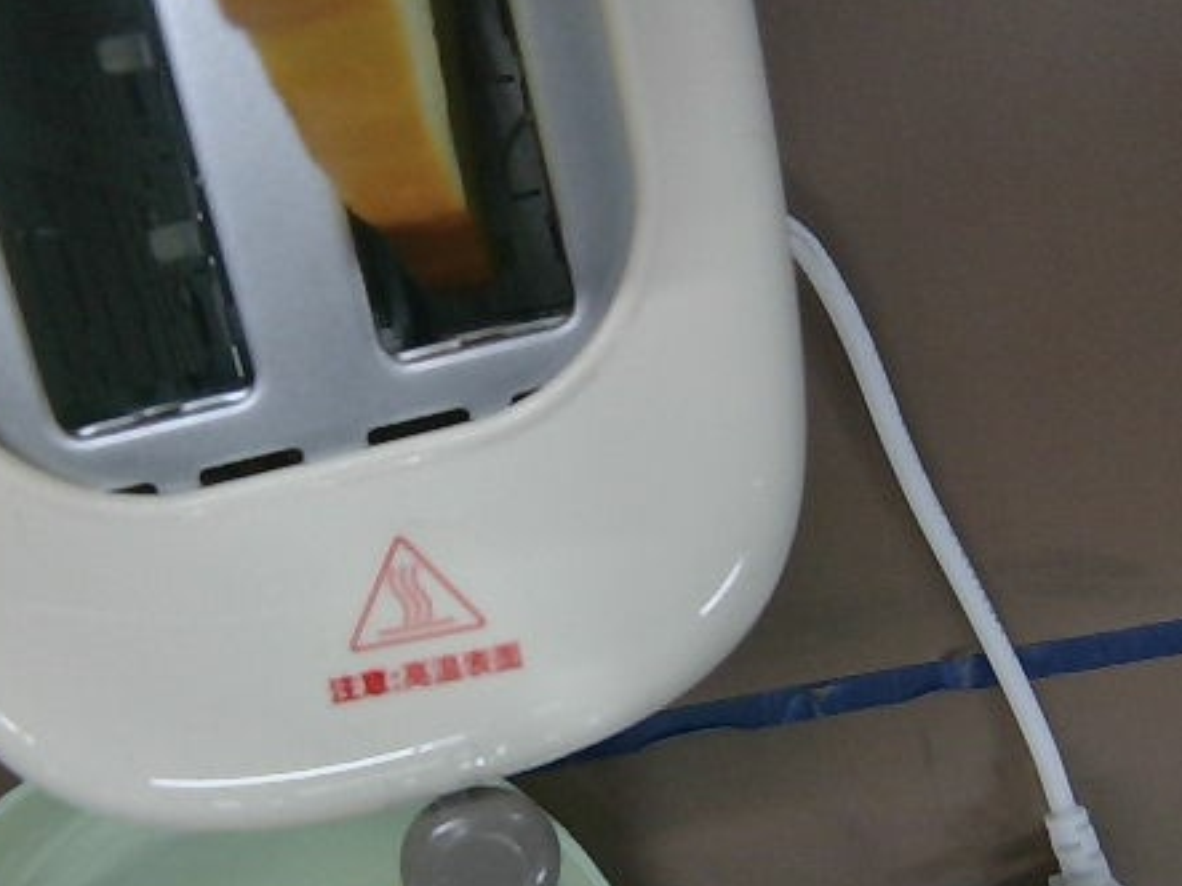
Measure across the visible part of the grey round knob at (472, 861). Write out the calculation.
Physical span ≈ 2.4 cm
Edges: (401, 861), (558, 861)
Span in pixels = 558 - 401 = 157 px
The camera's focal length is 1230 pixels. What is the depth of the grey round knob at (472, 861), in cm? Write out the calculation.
Distance = focal length · physical span / span in pixels = 1230 · 2.4 / 157 = 18.8 cm
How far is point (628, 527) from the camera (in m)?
0.16
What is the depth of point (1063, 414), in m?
0.33
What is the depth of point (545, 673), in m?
0.16
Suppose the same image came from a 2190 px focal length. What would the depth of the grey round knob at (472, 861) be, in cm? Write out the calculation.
Distance = focal length · physical span / span in pixels = 2190 · 2.4 / 157 = 33.5 cm
